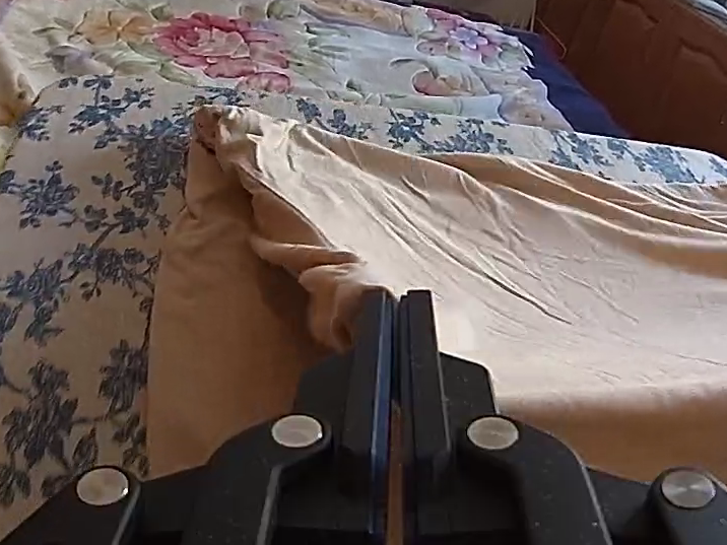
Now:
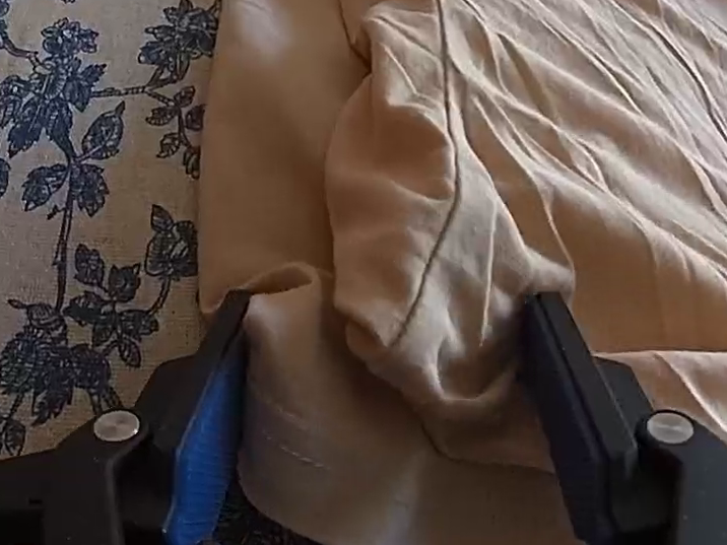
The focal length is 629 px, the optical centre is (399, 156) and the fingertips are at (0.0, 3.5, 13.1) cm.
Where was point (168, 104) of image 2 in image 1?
[123, 427]
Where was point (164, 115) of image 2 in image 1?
[123, 435]
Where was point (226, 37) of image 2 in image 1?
[155, 374]
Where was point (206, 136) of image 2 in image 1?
[150, 450]
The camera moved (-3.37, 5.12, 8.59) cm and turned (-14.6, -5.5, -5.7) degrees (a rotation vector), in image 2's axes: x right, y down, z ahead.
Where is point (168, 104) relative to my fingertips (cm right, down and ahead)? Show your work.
In image 1: (123, 427)
Lens distortion: too large to triangulate
Depth by eye ≈ 15.3 cm
Right of the camera ≈ -5.9 cm
Down from the camera ≈ -1.3 cm
Offset = (right, down, depth) - fingertips = (-5.9, -1.3, 15.3) - (0.0, 3.5, 13.1) = (-5.9, -4.8, 2.2) cm
Is that point where the fingertips would close? no
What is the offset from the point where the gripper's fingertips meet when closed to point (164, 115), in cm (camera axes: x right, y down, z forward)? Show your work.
In image 1: (123, 435)
Lens distortion: too large to triangulate
Depth by eye ≈ 15.1 cm
Right of the camera ≈ -5.9 cm
Down from the camera ≈ -1.0 cm
Offset = (right, down, depth) - fingertips = (-5.9, -1.0, 15.1) - (0.0, 3.5, 13.1) = (-5.9, -4.5, 2.0) cm
Is that point where the fingertips would close? no
